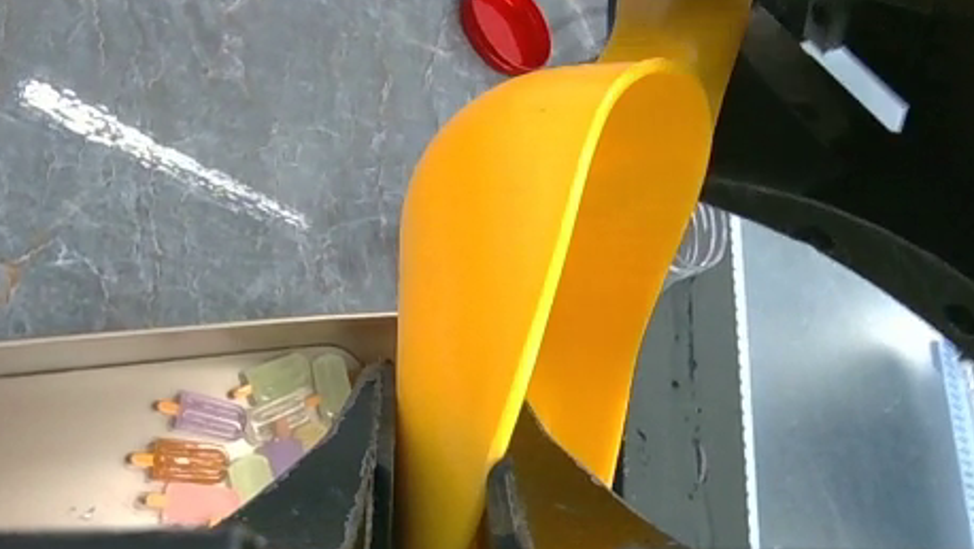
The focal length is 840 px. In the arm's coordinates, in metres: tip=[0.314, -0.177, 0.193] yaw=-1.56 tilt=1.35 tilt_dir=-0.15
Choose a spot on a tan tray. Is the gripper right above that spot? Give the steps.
Tan tray: at (9, 437)
Where the gripper would land: (130, 512)
Offset right in the picture ~ -0.043 m
Offset up in the picture ~ 0.019 m
Picture right, in the arm's axes = (cos(yaw), sin(yaw)) = (cos(-1.56), sin(-1.56)) = (0.011, -1.000)
Picture up, in the arm's axes = (-sin(yaw), cos(yaw)) = (1.000, 0.011)
Move = offset right * picture right + offset up * picture up = -0.043 * (0.011, -1.000) + 0.019 * (1.000, 0.011) = (0.019, 0.043) m
Goal = tip + move = (0.314, -0.177) + (0.019, 0.043) = (0.333, -0.134) m
Length of the move = sqrt(0.019**2 + 0.043**2) = 0.047 m
Lined up (within 0.02 m)? 0.047 >= 0.02, so no
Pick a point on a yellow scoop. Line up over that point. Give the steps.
Yellow scoop: at (553, 194)
Where the gripper would land: (130, 512)
Offset right in the picture ~ -0.015 m (as if seen from straight overhead; perspective puts the point's pixel right of the landing spot)
Offset up in the picture ~ 0.013 m
Picture right, in the arm's axes = (cos(yaw), sin(yaw)) = (cos(-1.56), sin(-1.56)) = (0.011, -1.000)
Picture up, in the arm's axes = (-sin(yaw), cos(yaw)) = (1.000, 0.011)
Move = offset right * picture right + offset up * picture up = -0.015 * (0.011, -1.000) + 0.013 * (1.000, 0.011) = (0.013, 0.015) m
Goal = tip + move = (0.314, -0.177) + (0.013, 0.015) = (0.327, -0.162) m
Length of the move = sqrt(0.013**2 + 0.015**2) = 0.01985 m
Lined up before moving (within 0.02 m)? 0.01985 < 0.02, so yes
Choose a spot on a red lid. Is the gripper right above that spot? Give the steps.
Red lid: at (507, 28)
Where the gripper would land: (130, 512)
Offset right in the picture ~ 0.180 m
Offset up in the picture ~ 0.304 m
Picture right, in the arm's axes = (cos(yaw), sin(yaw)) = (cos(-1.56), sin(-1.56)) = (0.011, -1.000)
Picture up, in the arm's axes = (-sin(yaw), cos(yaw)) = (1.000, 0.011)
Move = offset right * picture right + offset up * picture up = 0.180 * (0.011, -1.000) + 0.304 * (1.000, 0.011) = (0.306, -0.177) m
Goal = tip + move = (0.314, -0.177) + (0.306, -0.177) = (0.620, -0.354) m
Length of the move = sqrt(0.306**2 + (-0.177)**2) = 0.354 m
Lined up (within 0.02 m)? 0.354 >= 0.02, so no
